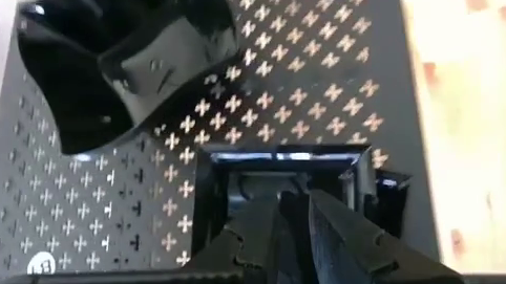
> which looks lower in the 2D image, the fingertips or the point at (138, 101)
the fingertips
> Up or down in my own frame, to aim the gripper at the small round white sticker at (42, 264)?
down
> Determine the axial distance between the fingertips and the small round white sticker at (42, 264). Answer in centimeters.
4.0
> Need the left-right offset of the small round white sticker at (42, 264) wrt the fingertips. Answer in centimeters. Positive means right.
-12.1
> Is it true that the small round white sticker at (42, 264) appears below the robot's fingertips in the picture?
yes
